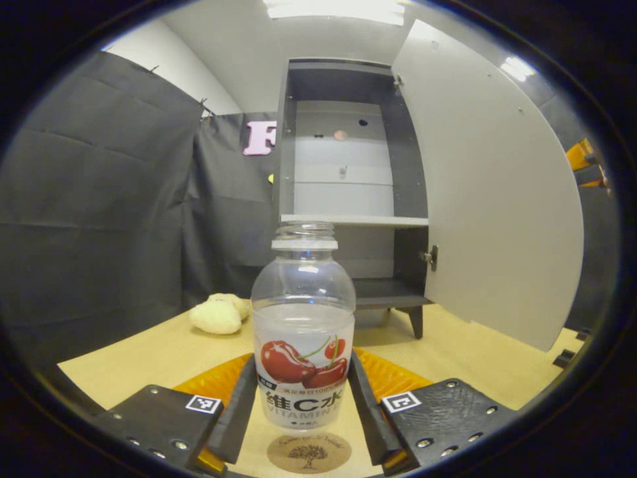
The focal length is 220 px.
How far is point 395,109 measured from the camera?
22.86 inches

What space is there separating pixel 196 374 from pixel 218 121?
1662 mm

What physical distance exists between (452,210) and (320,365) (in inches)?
15.42

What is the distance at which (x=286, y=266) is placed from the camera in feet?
0.375

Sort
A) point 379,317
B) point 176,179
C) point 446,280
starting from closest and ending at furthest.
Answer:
point 446,280, point 379,317, point 176,179

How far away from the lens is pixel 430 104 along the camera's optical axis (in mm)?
358

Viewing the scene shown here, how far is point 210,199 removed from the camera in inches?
40.76

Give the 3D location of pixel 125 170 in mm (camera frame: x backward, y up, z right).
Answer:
(-600, 361, -850)

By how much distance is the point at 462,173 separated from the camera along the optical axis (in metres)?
0.312

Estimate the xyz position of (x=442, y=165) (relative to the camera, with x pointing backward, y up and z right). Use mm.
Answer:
(-375, 176, 272)

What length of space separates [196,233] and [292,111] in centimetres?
86.3

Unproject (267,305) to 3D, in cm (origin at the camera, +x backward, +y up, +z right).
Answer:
(-10.7, -4.1, -2.7)

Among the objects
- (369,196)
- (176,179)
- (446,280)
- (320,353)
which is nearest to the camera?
(320,353)

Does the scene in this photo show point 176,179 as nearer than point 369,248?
No

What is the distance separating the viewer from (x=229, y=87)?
6.769 feet

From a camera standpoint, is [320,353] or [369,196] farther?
[369,196]

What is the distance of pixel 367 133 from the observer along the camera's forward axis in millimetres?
752

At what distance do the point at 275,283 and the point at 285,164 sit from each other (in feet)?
1.525

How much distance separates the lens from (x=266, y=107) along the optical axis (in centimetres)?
268.4

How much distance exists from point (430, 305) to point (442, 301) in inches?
16.40

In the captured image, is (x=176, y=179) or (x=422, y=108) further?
(x=176, y=179)

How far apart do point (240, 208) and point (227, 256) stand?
0.972 ft

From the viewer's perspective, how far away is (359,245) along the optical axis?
2.243ft
